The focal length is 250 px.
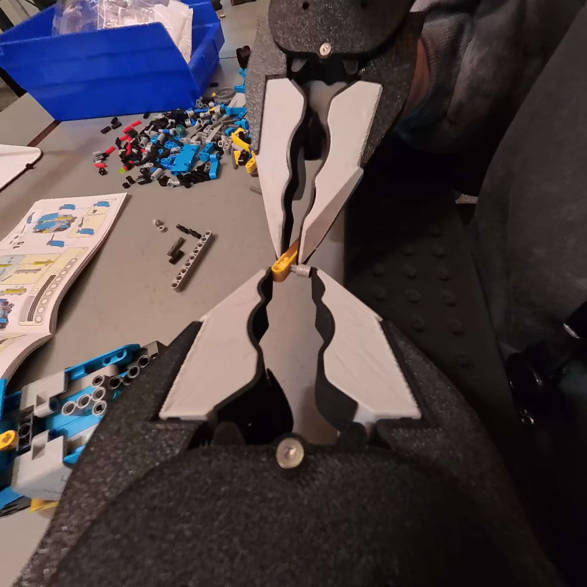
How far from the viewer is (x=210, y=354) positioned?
0.260 ft

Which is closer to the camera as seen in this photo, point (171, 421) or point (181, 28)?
point (171, 421)

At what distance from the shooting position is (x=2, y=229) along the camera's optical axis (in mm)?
303

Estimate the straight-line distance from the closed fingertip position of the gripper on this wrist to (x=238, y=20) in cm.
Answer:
84.2

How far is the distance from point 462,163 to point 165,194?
0.34m

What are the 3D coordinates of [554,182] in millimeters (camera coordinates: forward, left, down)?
(133, -140, -60)

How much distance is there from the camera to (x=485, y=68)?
19.3 cm

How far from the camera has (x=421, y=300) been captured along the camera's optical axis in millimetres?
177

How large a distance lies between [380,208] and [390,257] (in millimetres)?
58

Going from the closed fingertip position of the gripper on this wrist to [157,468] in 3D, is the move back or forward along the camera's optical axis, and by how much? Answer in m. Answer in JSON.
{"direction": "back", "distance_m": 0.103}

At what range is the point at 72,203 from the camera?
0.31m

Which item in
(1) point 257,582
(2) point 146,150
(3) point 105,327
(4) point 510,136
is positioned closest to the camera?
(1) point 257,582

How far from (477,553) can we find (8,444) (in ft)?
0.67

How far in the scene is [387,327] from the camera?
0.09 metres

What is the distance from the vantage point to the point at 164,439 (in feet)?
0.19

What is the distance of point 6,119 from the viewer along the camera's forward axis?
46.8 cm

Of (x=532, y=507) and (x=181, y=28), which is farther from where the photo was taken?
(x=181, y=28)

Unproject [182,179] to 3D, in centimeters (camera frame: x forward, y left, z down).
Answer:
(30.1, 13.6, -13.9)

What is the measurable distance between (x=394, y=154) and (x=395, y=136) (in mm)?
33

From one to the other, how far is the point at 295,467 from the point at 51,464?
0.493 feet

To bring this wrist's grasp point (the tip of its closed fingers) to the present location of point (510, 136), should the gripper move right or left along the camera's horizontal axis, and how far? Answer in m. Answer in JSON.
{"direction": "right", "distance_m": 0.155}

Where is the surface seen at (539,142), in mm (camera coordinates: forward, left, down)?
(146, -146, -89)

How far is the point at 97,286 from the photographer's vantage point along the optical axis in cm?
24.3

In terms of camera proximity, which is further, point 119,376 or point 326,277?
point 119,376

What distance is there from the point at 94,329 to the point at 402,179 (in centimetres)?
31.9

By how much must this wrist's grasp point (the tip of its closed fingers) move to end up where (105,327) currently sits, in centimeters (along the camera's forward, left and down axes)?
(6.5, 16.6, 4.4)

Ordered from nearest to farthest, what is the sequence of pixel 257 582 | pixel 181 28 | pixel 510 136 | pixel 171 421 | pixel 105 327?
pixel 257 582
pixel 171 421
pixel 510 136
pixel 105 327
pixel 181 28
